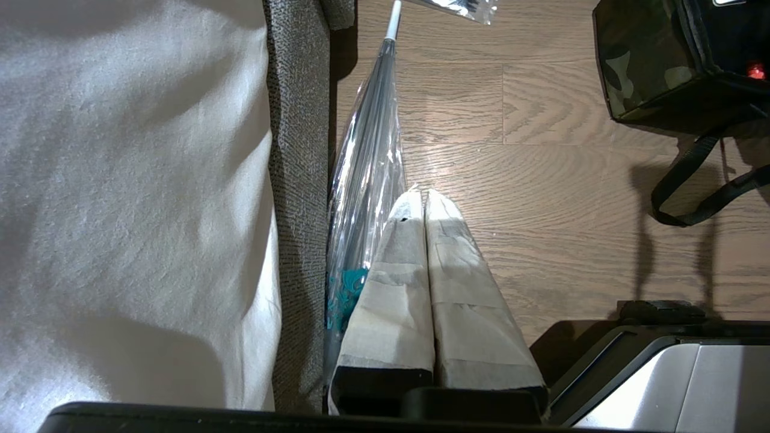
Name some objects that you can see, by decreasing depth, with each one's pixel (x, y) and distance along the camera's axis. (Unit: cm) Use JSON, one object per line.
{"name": "clear plastic umbrella", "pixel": [368, 178], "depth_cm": 57.1}
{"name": "camouflage bag", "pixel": [690, 66], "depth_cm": 46.2}
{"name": "gray fabric sofa", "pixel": [298, 76], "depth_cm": 34.2}
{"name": "white cloth", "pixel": [138, 243], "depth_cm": 15.2}

